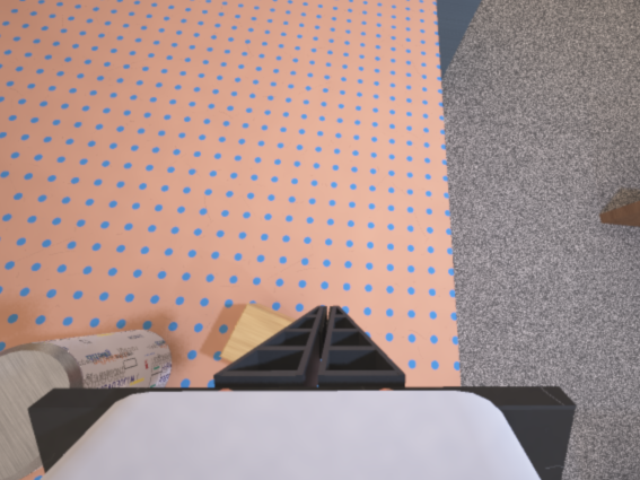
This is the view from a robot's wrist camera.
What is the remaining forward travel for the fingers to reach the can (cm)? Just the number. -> 5.0
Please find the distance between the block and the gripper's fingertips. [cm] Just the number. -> 16.8
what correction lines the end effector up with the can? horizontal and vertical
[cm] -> left by 16.9, down by 6.6
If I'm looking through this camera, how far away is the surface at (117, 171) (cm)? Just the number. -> 32.5
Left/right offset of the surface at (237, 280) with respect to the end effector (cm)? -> left by 11.9
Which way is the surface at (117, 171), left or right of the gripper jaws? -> left
